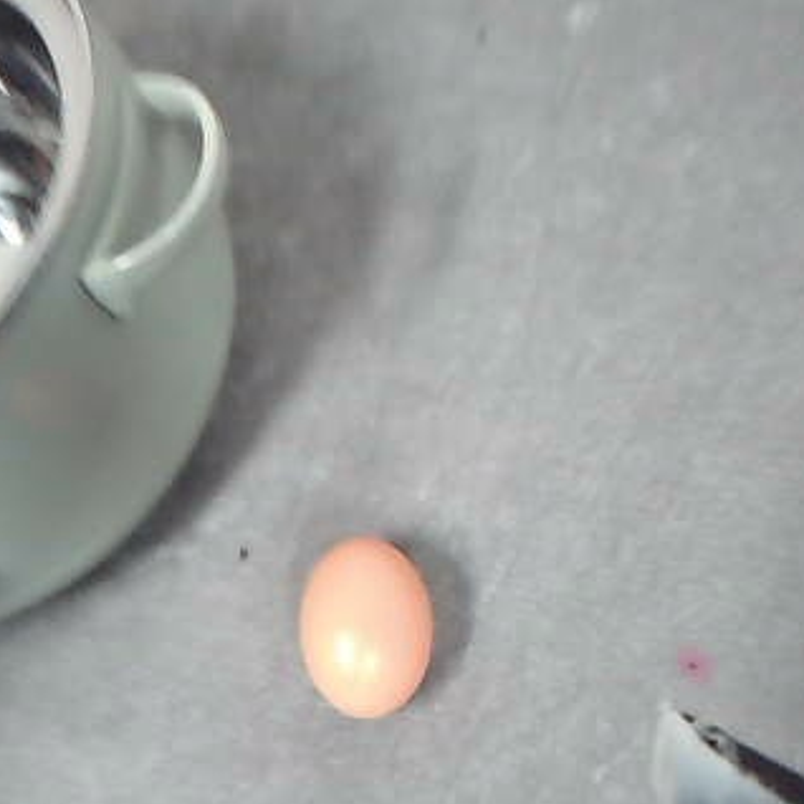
1. The egg at 370,625 — how wide is it in reality?
I'd put it at 4.3 centimetres.
2. Estimate depth: the egg at 370,625.
The egg at 370,625 sits about 35.2 centimetres away.
